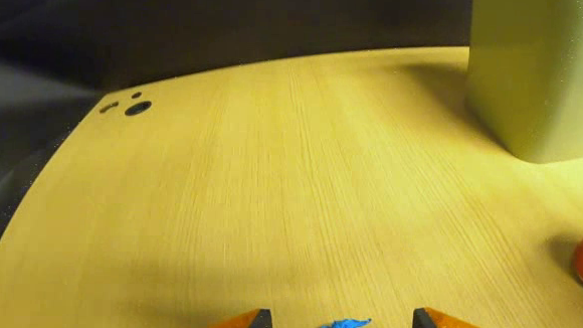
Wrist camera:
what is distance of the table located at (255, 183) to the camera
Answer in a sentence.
The distance from the camera to the table located at (255, 183) is 326 mm.
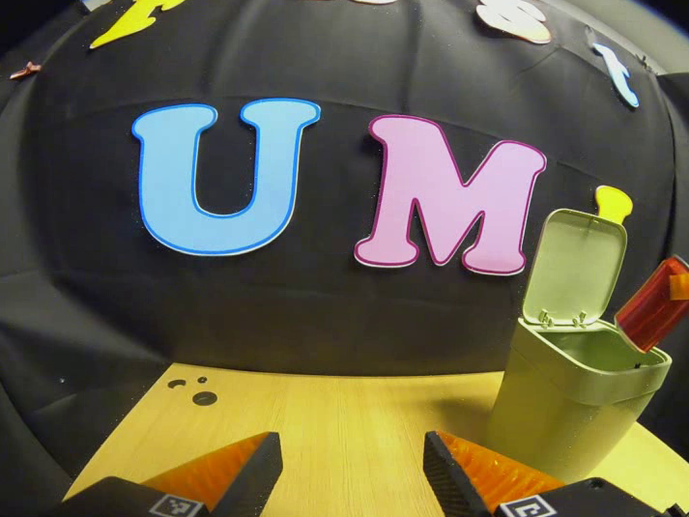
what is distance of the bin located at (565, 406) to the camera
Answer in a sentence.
The distance from the camera to the bin located at (565, 406) is 246 mm.
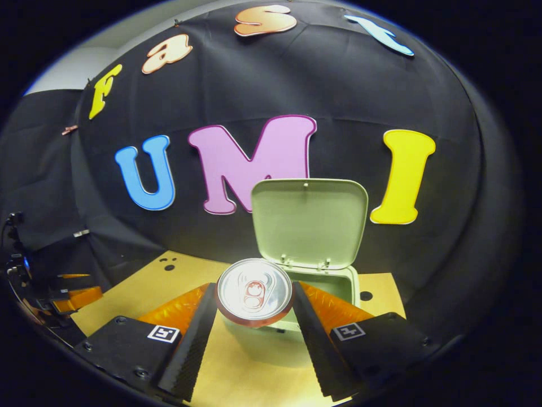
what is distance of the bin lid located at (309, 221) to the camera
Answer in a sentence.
The distance from the camera to the bin lid located at (309, 221) is 296 mm.
